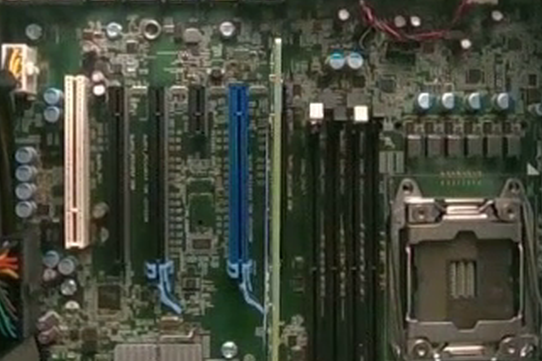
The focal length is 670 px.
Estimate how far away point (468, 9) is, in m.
0.348
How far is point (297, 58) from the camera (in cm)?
34.8
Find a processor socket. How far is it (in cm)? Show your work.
Position in the image: (463, 268)
Opposite edges: (392, 277), (536, 277)
Size in pixels = 536 - 392 = 144 px
Real size: about 7.6 cm
Depth = focal length * real size / size in pixels = 670 * 7.6 / 144 = 35.4 cm
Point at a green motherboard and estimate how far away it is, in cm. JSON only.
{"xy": [180, 122], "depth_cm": 34.6}
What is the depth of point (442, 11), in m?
0.348
